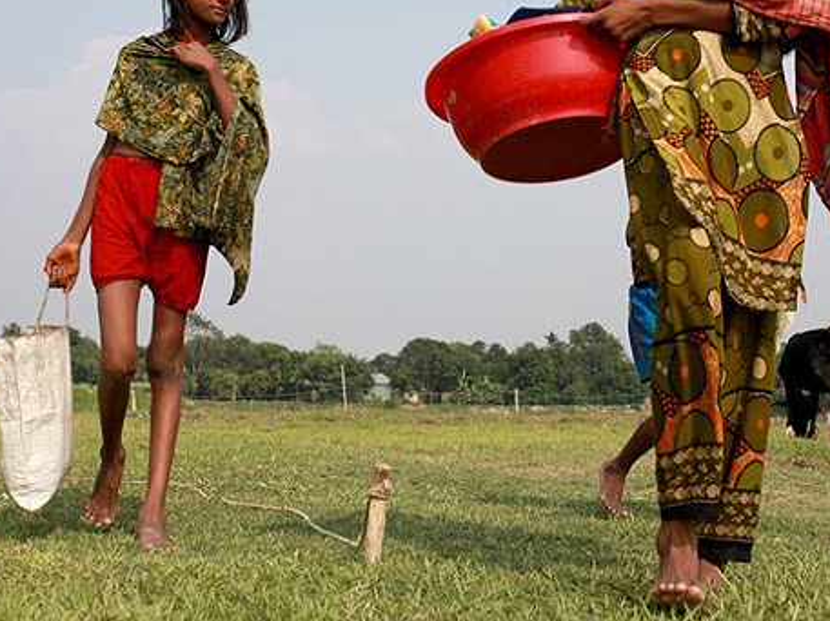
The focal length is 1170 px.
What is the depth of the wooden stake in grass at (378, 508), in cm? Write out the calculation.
Edge pixels: (385, 463), (367, 565)
Real span ≈ 29.6 cm
Span in the image = √((385 − 367)² + (565 − 463)²) = 104 px
Distance from the camera = focal length × real span / span in the image = 1170 × 29.6 / 104 = 333.0 cm
